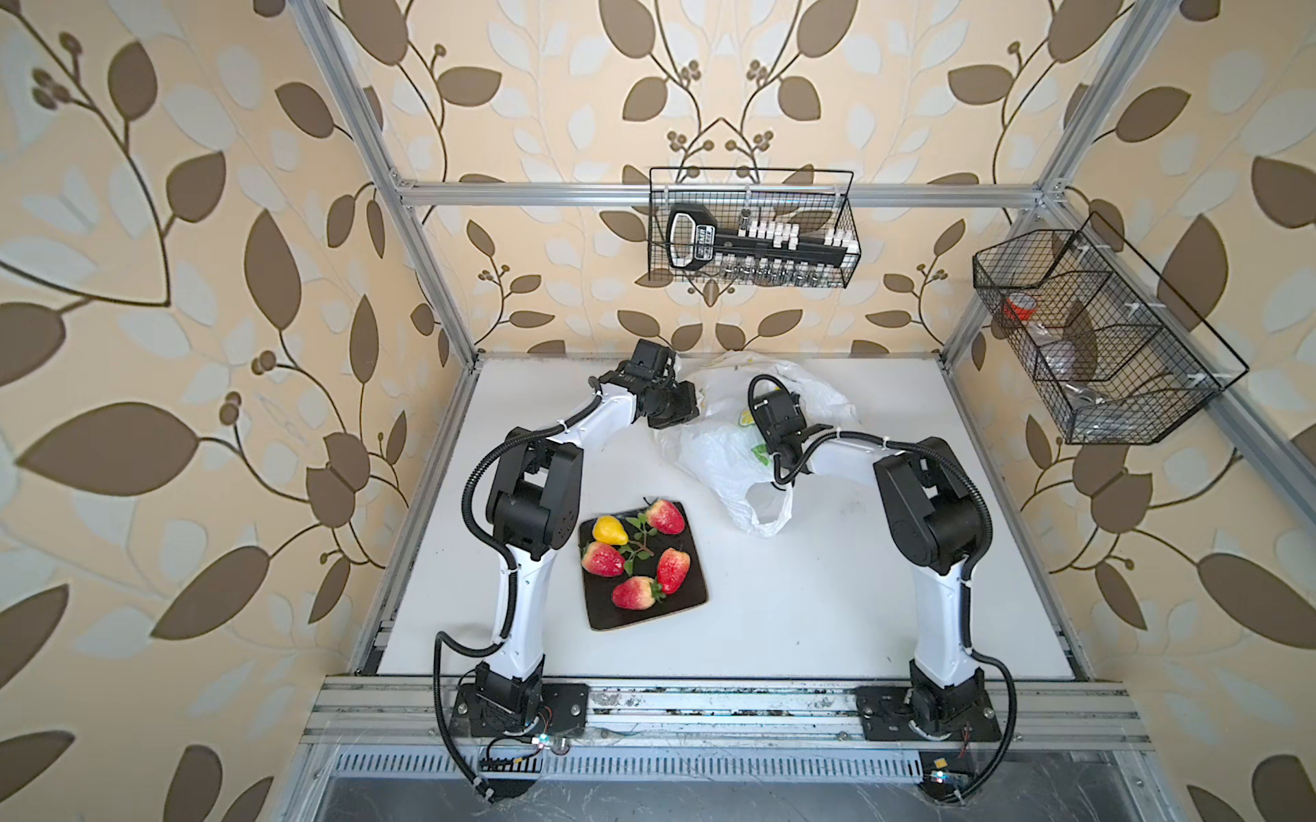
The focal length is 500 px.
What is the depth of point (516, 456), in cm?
58.1
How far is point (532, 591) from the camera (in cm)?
61.3
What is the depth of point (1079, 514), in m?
0.88
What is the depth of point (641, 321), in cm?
118.9
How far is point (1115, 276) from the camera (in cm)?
75.5
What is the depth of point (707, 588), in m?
0.87
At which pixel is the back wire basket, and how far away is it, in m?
(698, 238), 0.856 m
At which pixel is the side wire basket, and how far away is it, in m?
(1117, 358), 0.739 m
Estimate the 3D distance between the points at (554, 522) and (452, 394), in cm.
79.1
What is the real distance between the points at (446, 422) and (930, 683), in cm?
105.8
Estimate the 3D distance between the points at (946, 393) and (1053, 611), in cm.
48.1
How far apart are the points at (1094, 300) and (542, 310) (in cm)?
104.0
